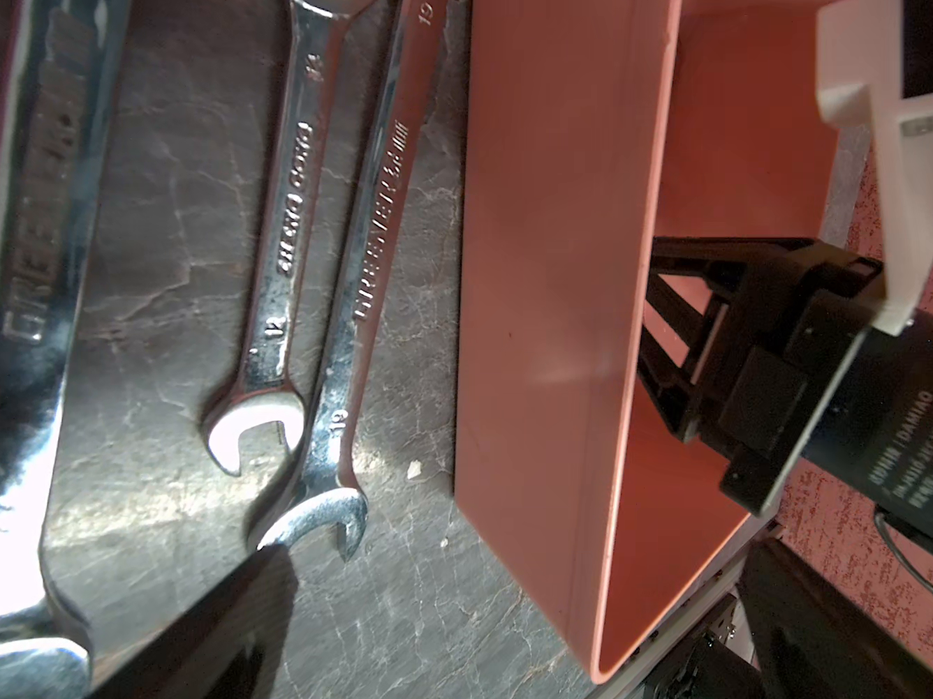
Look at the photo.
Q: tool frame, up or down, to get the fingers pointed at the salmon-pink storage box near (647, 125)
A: up
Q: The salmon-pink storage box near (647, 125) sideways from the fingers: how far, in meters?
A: 0.031m to the right
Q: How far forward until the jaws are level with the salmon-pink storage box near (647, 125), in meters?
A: 0.055m
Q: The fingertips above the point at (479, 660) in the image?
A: yes
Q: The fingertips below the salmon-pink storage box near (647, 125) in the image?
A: yes
